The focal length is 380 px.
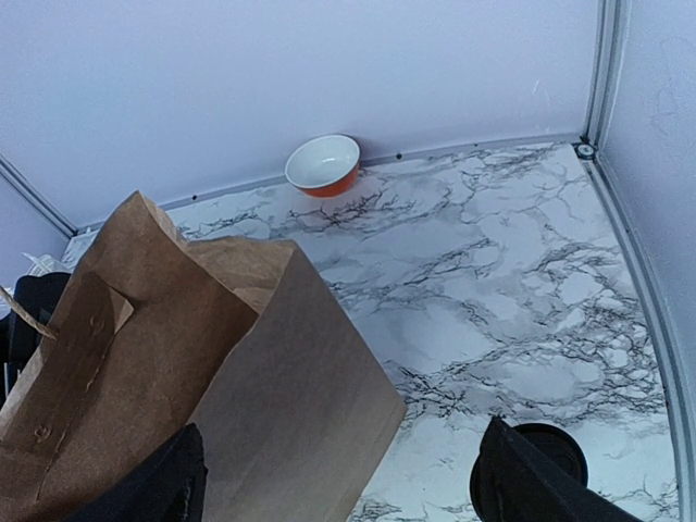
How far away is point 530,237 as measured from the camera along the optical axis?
44.1cm

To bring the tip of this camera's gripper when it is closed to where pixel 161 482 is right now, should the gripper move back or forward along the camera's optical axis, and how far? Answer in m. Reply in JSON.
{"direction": "back", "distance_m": 0.027}

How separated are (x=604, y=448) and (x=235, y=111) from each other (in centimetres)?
67.1

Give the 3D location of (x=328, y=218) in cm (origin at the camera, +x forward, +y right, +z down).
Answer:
(56.0, -1.5, -5.9)

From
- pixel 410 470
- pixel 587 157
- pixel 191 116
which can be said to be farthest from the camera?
pixel 191 116

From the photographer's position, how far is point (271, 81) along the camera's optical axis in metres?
0.51

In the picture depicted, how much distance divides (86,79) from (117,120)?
3.89 inches

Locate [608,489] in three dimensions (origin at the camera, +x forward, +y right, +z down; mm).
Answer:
(254, 267, 230)

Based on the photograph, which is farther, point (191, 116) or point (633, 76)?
point (191, 116)

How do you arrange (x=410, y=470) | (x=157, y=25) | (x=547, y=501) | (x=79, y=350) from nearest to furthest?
(x=547, y=501)
(x=79, y=350)
(x=410, y=470)
(x=157, y=25)

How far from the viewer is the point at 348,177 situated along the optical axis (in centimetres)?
54.3

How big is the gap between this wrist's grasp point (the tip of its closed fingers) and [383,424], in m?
0.24

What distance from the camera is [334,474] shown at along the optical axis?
24.2cm

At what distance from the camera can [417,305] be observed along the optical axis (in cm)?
43.9

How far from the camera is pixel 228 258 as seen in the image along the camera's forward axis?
15.9 centimetres

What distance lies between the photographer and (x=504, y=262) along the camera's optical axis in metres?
0.43

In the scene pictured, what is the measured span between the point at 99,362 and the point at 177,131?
0.52 metres

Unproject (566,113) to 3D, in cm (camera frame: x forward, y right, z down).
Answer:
(50.3, 36.9, -23.4)

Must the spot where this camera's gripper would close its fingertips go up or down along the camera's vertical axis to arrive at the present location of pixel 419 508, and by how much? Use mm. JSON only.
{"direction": "down", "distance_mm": 196}

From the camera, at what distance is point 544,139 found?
530 millimetres

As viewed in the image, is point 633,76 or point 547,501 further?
point 633,76

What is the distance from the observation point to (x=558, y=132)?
532 millimetres

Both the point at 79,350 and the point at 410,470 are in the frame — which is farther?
the point at 410,470

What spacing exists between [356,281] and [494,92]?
351 mm

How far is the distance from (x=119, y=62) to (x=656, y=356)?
84.5cm

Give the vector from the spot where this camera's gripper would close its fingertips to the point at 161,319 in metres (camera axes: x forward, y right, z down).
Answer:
(0.117, -0.110, -0.014)

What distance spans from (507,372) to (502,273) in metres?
0.12
